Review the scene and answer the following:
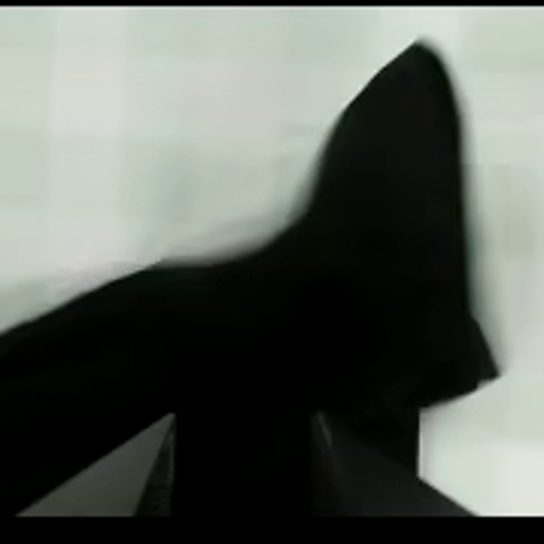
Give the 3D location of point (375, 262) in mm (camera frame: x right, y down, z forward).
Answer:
(49, -4, 335)

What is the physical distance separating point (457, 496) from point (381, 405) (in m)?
0.06

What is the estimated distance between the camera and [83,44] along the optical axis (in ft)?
1.18

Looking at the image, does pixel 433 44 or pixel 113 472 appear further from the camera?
pixel 433 44

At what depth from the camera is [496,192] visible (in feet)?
1.08

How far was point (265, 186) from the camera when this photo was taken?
35.0 centimetres

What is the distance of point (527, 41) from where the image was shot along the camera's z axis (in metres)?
0.32

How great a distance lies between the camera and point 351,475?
0.505ft

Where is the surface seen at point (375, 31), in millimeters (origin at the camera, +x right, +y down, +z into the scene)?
(48, -113, 335)

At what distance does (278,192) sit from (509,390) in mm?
146

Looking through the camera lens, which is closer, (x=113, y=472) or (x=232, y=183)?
(x=113, y=472)

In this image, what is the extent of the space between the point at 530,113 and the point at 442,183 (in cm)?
4.8

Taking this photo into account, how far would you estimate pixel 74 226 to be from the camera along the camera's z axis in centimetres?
37.1

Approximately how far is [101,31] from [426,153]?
6.90 inches

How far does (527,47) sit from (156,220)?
0.634 ft

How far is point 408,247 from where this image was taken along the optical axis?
335 mm

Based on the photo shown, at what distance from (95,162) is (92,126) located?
0.02m

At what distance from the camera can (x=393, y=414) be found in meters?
0.34

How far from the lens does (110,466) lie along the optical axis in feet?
0.50

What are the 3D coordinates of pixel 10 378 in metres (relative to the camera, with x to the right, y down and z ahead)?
(-0.135, 0.055, 0.352)
